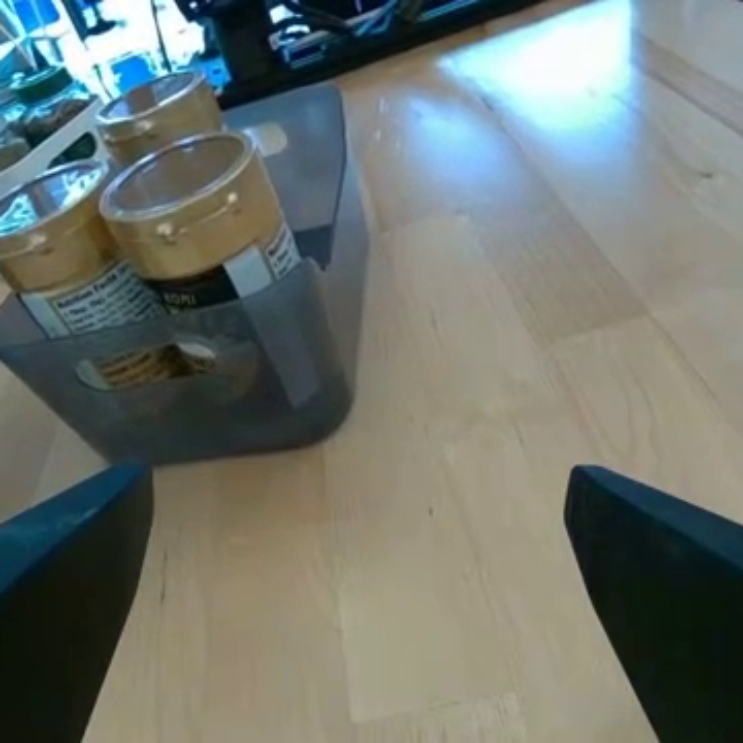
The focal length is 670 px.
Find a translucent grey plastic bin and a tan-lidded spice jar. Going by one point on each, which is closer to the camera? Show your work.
Translucent grey plastic bin: at (269, 403), depth ≈ 25.7 cm
Tan-lidded spice jar: at (164, 112), depth ≈ 29.4 cm
Depths: 25.7 < 29.4
Closer: translucent grey plastic bin
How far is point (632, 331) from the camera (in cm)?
26.1
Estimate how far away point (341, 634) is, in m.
0.208
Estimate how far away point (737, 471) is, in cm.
20.5
